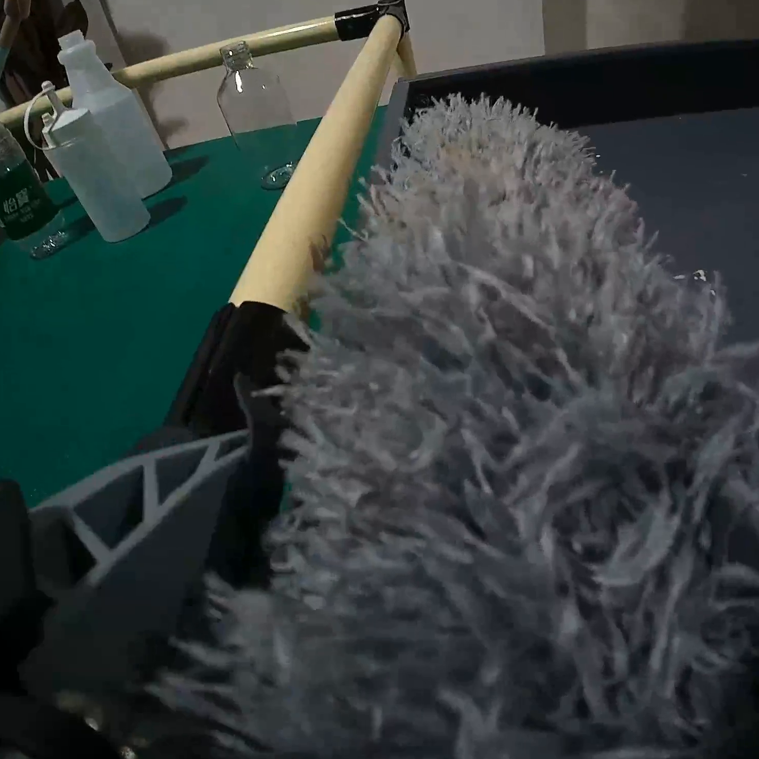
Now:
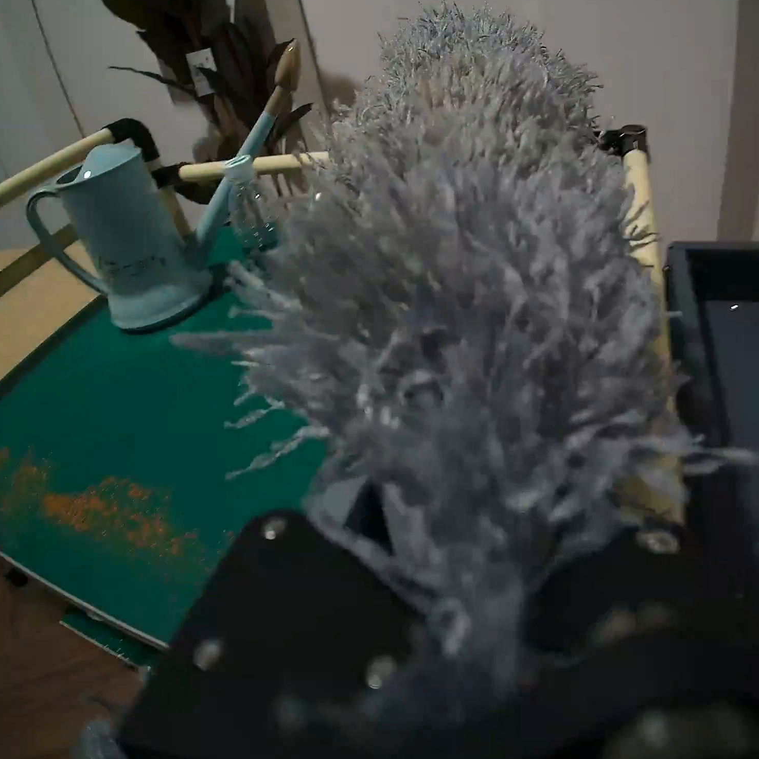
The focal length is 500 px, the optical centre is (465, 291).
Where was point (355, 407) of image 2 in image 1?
moved
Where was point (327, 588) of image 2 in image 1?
on the gripper
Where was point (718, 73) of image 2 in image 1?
out of view
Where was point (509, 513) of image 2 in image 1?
moved
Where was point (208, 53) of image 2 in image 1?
out of view
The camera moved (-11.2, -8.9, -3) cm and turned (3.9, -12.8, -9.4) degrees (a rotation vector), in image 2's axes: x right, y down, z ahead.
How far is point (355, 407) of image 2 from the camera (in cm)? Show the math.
Same point in image 1: it moved, so can't triangulate
Estimated depth ≈ 7.8 cm
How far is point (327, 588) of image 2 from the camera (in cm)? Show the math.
Same point in image 1: it moves with the camera, so can't triangulate
Estimated depth ≈ 6.6 cm
